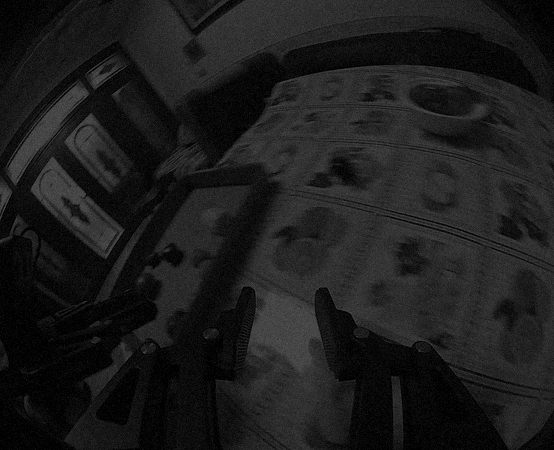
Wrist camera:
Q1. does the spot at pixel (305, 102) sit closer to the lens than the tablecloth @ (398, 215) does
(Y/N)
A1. N.

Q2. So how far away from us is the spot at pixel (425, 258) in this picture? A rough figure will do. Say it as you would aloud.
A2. Sixteen centimetres.

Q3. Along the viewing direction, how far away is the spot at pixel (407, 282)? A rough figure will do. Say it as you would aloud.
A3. Sixteen centimetres.

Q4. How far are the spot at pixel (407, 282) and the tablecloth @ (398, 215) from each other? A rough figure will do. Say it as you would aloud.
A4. Seven centimetres.

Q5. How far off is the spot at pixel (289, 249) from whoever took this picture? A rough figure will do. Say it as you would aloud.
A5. Twenty-three centimetres.

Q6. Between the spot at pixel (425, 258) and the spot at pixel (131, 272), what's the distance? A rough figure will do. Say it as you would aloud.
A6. Forty-two centimetres.

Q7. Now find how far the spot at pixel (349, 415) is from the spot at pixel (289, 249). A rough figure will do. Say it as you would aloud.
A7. Seventeen centimetres.

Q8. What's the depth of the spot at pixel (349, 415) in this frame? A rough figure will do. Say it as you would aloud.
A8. Eleven centimetres.

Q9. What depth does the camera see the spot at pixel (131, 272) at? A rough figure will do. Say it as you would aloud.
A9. Thirty centimetres.

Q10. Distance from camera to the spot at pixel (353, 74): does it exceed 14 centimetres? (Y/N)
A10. Y.

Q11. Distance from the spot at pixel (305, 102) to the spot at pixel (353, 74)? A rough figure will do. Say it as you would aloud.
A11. Thirteen centimetres.

